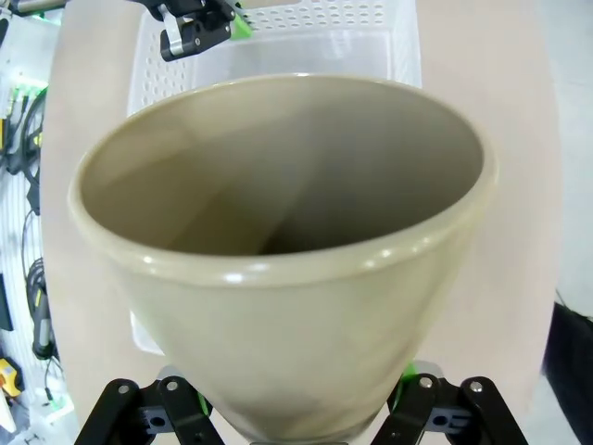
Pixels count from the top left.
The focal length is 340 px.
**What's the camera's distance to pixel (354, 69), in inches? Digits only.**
10.3

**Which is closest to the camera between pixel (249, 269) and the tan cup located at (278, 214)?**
pixel (249, 269)

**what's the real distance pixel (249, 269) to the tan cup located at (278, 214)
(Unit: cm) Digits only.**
8.4

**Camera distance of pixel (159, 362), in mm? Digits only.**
332

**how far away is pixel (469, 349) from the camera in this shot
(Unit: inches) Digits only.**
10.4

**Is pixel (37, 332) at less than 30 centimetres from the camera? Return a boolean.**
False

